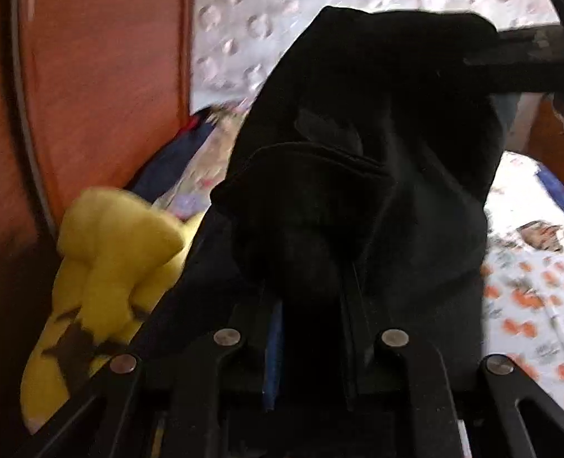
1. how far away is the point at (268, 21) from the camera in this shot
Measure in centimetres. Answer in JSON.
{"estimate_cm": 160.8}
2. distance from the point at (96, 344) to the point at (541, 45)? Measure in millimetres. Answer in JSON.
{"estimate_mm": 397}
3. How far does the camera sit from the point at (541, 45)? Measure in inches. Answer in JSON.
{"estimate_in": 4.7}
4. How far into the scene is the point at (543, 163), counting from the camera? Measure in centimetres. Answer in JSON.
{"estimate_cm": 164.1}
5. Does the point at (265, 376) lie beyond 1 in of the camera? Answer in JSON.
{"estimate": true}
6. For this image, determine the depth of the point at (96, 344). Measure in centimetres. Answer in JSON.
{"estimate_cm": 27.4}
